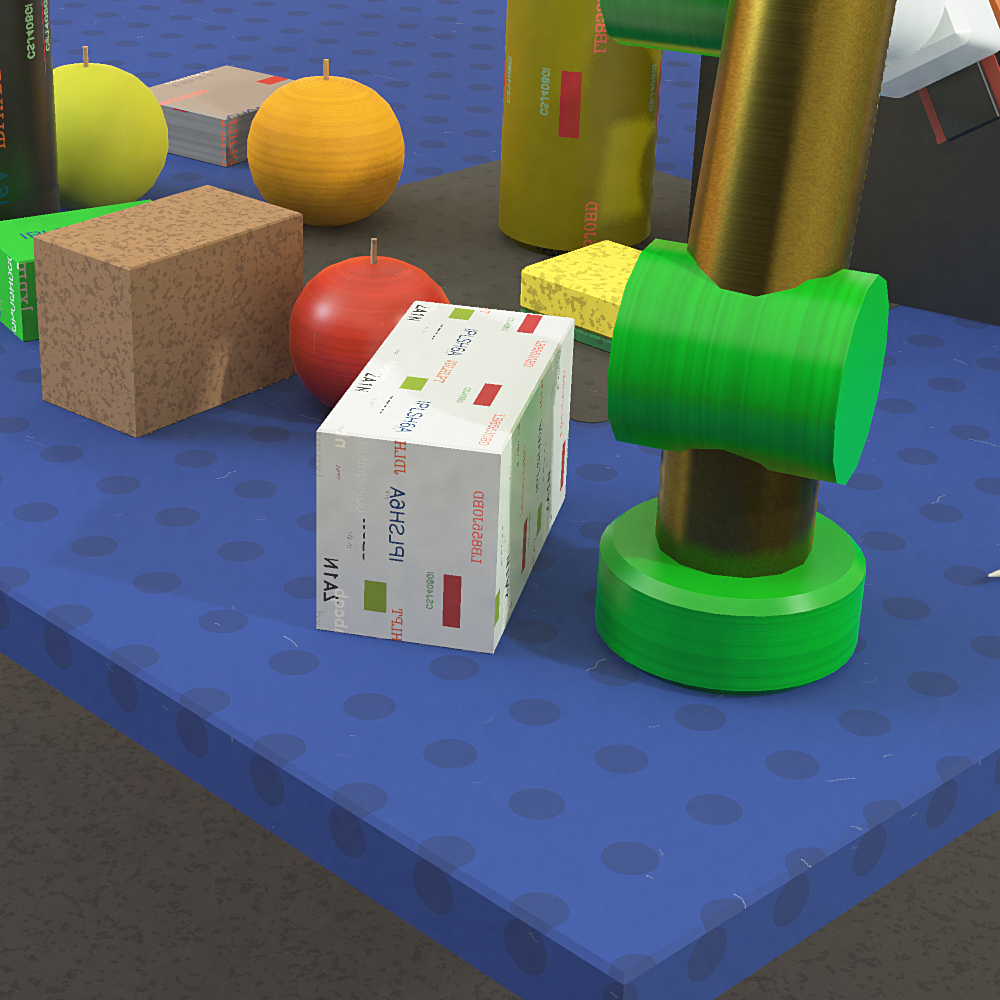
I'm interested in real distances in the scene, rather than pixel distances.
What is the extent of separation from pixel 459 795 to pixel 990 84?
1.374 feet

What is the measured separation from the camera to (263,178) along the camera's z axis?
1077mm

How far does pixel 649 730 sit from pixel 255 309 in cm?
30.1

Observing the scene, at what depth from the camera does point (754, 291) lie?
0.66 m

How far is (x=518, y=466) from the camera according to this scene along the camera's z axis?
2.350 ft

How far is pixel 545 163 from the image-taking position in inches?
41.31

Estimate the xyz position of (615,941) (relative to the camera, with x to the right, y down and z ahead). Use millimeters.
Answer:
(31, 117, 578)

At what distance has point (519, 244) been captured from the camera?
1.08 meters

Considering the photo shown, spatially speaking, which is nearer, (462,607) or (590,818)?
(590,818)

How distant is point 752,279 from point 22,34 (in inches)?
17.43

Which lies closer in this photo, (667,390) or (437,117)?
(667,390)

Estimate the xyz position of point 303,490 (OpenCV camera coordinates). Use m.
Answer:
(-0.074, -0.004, 0.823)

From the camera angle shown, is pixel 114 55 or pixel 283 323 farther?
pixel 114 55

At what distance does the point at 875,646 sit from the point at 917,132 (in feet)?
1.14

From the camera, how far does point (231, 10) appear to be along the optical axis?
5.001 feet

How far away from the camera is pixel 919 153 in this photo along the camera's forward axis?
1.00 metres

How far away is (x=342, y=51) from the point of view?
143.1 centimetres
